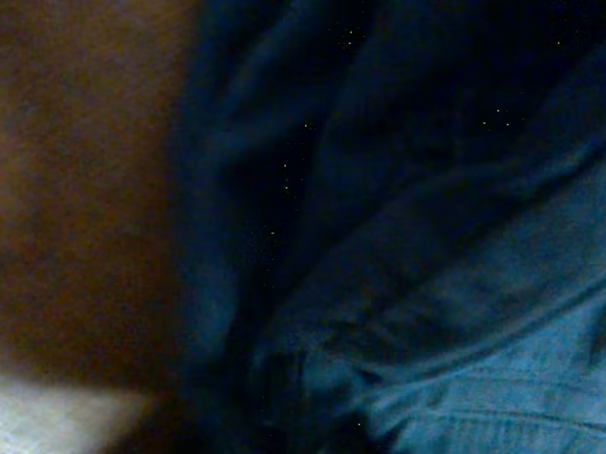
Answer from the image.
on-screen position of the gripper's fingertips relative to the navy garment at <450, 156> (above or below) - below
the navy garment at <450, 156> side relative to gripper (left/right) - right
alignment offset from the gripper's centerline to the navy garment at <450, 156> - right by 4 centimeters, up by 5 centimeters
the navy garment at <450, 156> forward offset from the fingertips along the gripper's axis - 2 centimeters
